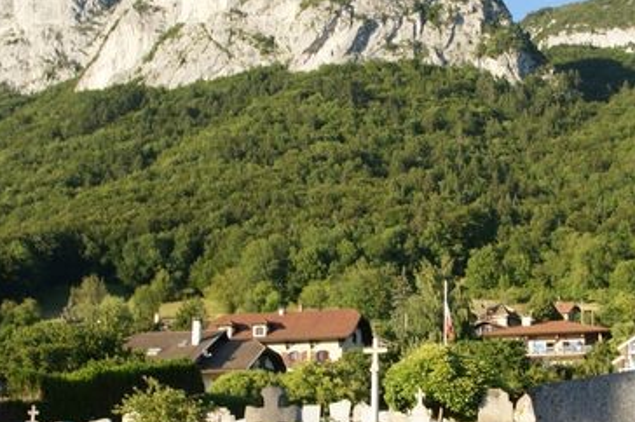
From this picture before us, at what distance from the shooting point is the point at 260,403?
1585 inches

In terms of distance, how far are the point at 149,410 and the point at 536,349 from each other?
181 feet

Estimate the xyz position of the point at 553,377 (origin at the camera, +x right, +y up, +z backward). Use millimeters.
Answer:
(10753, -7591, -51768)

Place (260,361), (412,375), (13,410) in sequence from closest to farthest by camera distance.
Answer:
(13,410)
(412,375)
(260,361)

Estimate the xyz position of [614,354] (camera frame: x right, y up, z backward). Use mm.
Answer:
(17432, -8442, -66460)

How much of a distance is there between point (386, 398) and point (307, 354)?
36.7m

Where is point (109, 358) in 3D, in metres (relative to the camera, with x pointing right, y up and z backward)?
(-8.72, -6.23, -49.31)

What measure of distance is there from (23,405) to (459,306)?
43578 mm

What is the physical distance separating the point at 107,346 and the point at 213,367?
15.4m

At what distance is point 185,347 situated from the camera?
67059mm

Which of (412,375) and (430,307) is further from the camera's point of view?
(430,307)

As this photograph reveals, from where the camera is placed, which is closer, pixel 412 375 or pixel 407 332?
pixel 412 375

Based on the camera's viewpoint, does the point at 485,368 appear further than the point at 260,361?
No

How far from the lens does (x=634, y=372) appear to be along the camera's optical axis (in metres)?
6.43

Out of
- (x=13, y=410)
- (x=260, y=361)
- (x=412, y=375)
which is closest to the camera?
(x=13, y=410)

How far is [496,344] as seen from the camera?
5280 cm

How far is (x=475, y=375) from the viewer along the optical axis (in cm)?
4066

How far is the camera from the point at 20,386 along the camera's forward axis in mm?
40909

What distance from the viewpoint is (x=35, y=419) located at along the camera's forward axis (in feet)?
113

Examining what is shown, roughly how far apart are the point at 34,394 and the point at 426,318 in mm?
39921

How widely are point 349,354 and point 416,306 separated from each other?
2821cm

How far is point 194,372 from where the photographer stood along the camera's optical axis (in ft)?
150

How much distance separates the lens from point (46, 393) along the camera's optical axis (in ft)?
123
